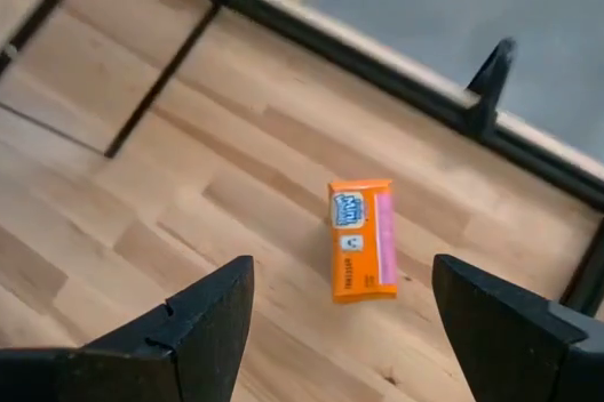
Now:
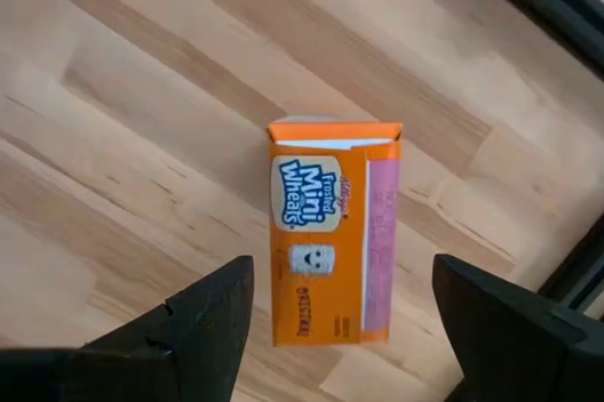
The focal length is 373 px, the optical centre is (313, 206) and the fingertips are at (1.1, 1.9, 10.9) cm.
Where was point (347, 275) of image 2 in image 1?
[370, 251]
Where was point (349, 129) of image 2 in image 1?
[365, 181]
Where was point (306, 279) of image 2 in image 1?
[349, 253]
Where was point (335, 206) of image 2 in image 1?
[361, 215]
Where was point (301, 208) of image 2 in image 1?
[345, 216]
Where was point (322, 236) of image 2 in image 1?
[355, 230]
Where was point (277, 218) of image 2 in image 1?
[333, 223]
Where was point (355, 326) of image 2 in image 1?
[376, 280]
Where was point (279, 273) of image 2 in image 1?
[334, 251]
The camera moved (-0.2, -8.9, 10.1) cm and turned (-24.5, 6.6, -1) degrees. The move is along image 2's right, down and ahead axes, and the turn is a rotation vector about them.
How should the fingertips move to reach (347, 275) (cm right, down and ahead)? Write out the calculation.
Same point in image 1: (370, 251)
Lens distortion: small
Without the rotation = (370, 251) rotated by (24.5, -6.6, 1) degrees = (328, 88)
Disparity in y = 88 − 275 = -187 px
Pixels from centre = 88 − 206 = -118 px
Depth = (focal length × move down − pixels from centre × move ahead) ÷ disparity = (373 × (-8.9) − (-118) × 10.1) ÷ (-187) = (-3319.7 − (-1191.8)) ÷ (-187) = -2127.9 ÷ (-187) = 11.4 cm
Right of the camera = (x − centre x) × depth ÷ focal length = (347 − 313) × 11.4 ÷ 373 = 1.0 cm
Down from the camera = (y − centre y) × depth ÷ focal length = (275 − 206) × 11.4 ÷ 373 = 2.1 cm
From the fingertips = (right, down, depth) − fingertips = (1.0, 2.1, 11.4) − (1.1, 1.9, 10.9) = (-0.1, 0.2, 0.5) cm
If I closed now, would that point be between the fingertips? yes
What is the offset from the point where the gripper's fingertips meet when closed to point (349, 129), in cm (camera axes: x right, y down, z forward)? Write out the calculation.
Same point in image 1: (365, 181)
Lens distortion: small
Without the rotation = (365, 181) rotated by (24.5, -6.6, 1) degrees = (327, 7)
Disparity in y = 7 − 129 = -122 px
Pixels from centre = 7 − 206 = -199 px
Depth = (focal length × move down − pixels from centre × move ahead) ÷ disparity = (373 × (-8.9) − (-199) × 10.1) ÷ (-122) = (-3319.7 − (-2009.9)) ÷ (-122) = -1309.8 ÷ (-122) = 10.7 cm
Right of the camera = (x − centre x) × depth ÷ focal length = (349 − 313) × 10.7 ÷ 373 = 1.0 cm
Down from the camera = (y − centre y) × depth ÷ focal length = (129 − 206) × 10.7 ÷ 373 = -2.2 cm
From the fingertips = (right, down, depth) − fingertips = (1.0, -2.2, 10.7) − (1.1, 1.9, 10.9) = (-0.1, -4.1, -0.2) cm
If I closed now, would that point be between the fingertips? no
